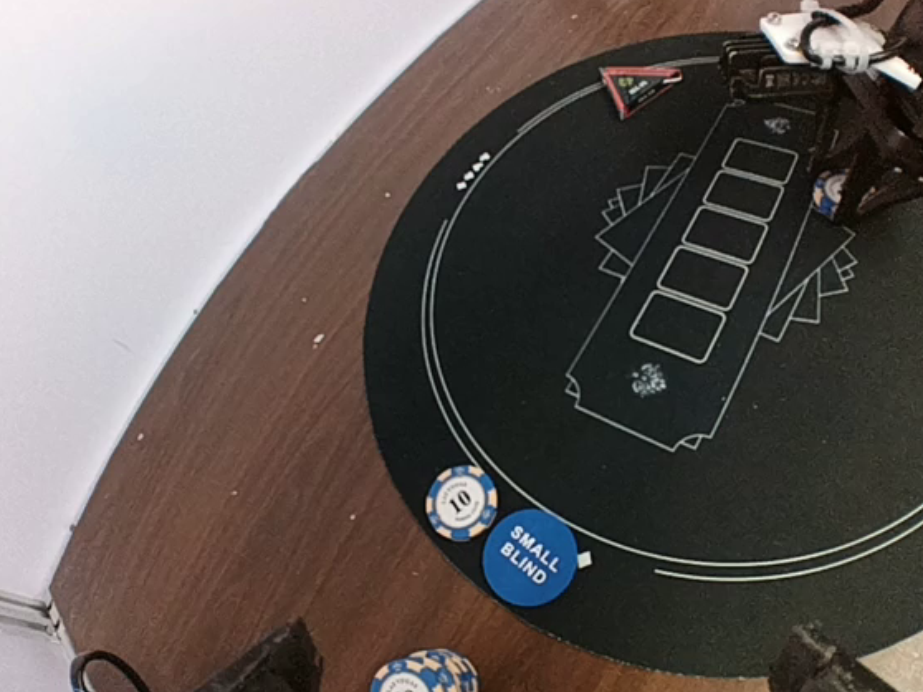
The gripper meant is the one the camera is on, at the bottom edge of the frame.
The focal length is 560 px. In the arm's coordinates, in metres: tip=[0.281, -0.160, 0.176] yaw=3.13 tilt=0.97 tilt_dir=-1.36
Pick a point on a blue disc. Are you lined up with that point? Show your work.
Blue disc: at (530, 552)
Spot straight below the gripper: (653, 660)
Gap right in the picture ~ -0.058 m
Gap up in the picture ~ 0.055 m
Picture right, in the arm's axes = (cos(yaw), sin(yaw)) = (cos(3.13), sin(3.13)) = (-1.000, 0.012)
Picture up, in the arm's axes = (-sin(yaw), cos(yaw)) = (-0.012, -1.000)
Move = gap right * picture right + gap up * picture up = -0.058 * (-1.000, 0.012) + 0.055 * (-0.012, -1.000) = (0.057, -0.056) m
New position = tip + move = (0.281, -0.160) + (0.057, -0.056) = (0.338, -0.216) m
Length of the move = sqrt(0.057**2 + (-0.056)**2) = 0.080 m
Lined up (within 0.02 m)? 0.080 >= 0.02, so no
